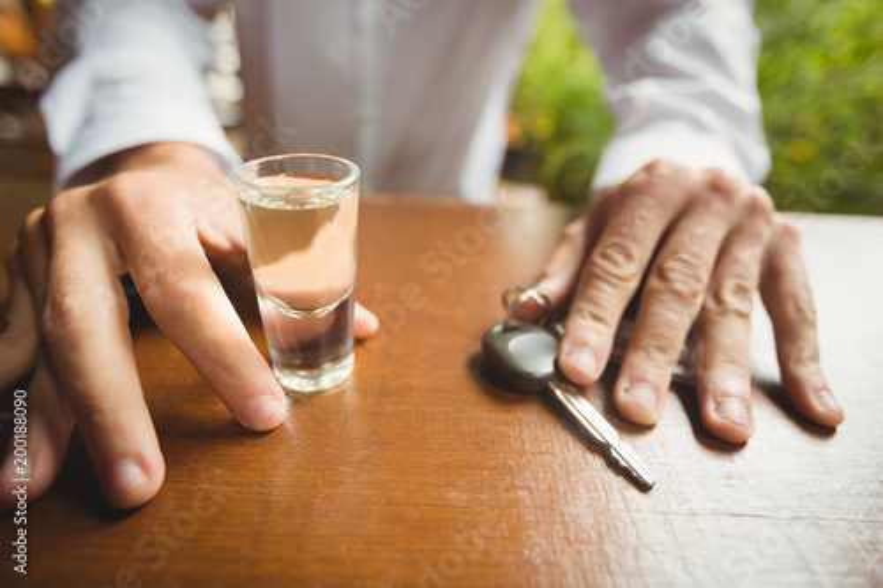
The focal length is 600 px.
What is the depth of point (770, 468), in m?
0.17
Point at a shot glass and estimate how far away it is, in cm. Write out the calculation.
Location: (302, 262)
Edge pixels: (292, 156), (315, 391)
Span in the image = √((315 − 292)² + (391 − 156)²) = 236 px
Real span ≈ 6.9 cm
Distance from the camera = focal length × real span / span in the image = 600 × 6.9 / 236 = 17.5 cm
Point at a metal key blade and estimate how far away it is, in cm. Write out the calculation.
Location: (603, 431)
Edge pixels: (553, 382), (654, 484)
Span in the image = √((654 − 553)² + (484 − 382)²) = 144 px
Real span ≈ 4.2 cm
Distance from the camera = focal length × real span / span in the image = 600 × 4.2 / 144 = 17.5 cm
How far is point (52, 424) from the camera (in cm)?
16.1
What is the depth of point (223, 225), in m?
0.21
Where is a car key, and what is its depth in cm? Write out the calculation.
Location: (541, 375)
Edge pixels: (491, 327), (652, 484)
Span in the image = √((652 − 491)² + (484 − 327)²) = 225 px
Real span ≈ 7.0 cm
Distance from the camera = focal length × real span / span in the image = 600 × 7.0 / 225 = 18.7 cm
